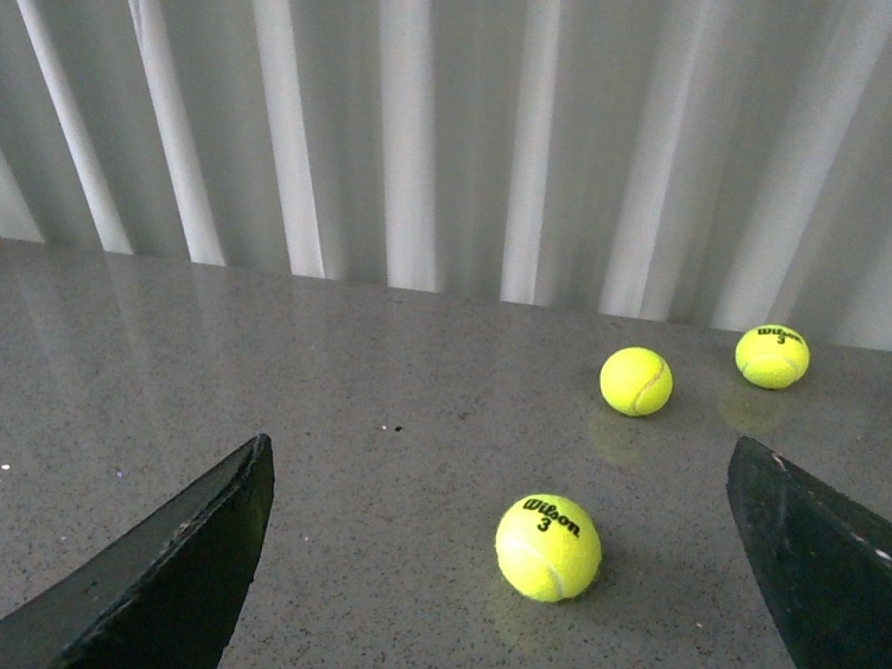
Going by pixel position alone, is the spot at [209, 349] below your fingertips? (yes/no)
No.

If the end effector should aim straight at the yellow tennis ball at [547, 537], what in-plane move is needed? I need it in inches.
Right: 2.2 in and down: 8.2 in.

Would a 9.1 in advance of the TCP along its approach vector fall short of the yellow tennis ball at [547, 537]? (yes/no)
No.

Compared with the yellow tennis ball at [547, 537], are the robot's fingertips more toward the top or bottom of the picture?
Top.

